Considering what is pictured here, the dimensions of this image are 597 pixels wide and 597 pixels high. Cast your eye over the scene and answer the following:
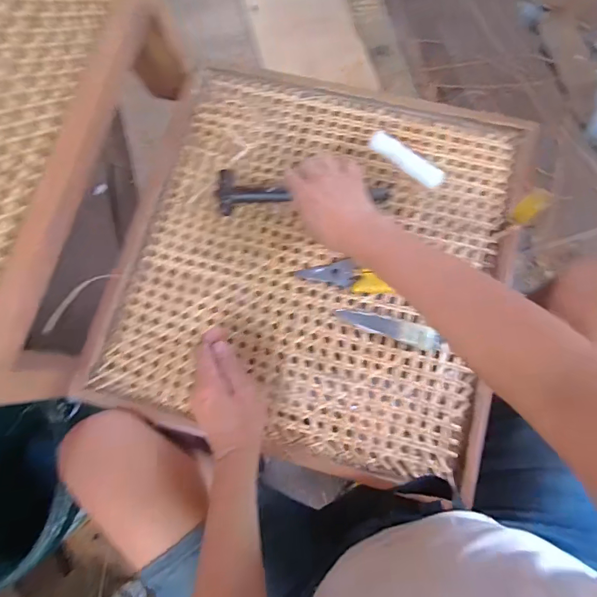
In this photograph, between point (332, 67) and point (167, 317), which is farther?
point (332, 67)

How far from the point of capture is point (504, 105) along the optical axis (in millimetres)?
1008

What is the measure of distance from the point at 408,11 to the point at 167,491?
131.1 centimetres

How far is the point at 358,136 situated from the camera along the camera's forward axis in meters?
0.53

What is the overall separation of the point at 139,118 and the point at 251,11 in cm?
44.6

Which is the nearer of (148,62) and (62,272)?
(148,62)

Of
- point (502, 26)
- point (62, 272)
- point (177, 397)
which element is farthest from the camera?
point (502, 26)

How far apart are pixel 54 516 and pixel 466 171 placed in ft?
2.48

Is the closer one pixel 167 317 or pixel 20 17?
pixel 20 17

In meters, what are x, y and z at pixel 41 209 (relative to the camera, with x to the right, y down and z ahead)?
(-0.246, -0.087, 0.409)

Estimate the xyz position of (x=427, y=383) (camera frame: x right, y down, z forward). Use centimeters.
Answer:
(15.1, 9.8, 48.0)

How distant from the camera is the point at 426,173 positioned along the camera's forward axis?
50.2 cm

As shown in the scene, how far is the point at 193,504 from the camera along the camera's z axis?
50.4 cm

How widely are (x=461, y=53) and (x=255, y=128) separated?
2.739ft

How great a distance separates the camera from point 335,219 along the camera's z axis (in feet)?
1.45

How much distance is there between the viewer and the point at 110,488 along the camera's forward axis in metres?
0.48

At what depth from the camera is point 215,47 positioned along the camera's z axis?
116.3 cm

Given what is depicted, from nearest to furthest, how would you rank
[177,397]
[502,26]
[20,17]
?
[20,17]
[177,397]
[502,26]

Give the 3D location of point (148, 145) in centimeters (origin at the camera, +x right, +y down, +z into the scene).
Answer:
(-40.5, -42.0, 112.7)

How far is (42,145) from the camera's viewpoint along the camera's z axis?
0.40 meters

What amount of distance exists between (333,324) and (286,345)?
0.06 meters

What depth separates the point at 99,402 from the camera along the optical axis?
0.56 metres

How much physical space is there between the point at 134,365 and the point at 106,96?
0.31m
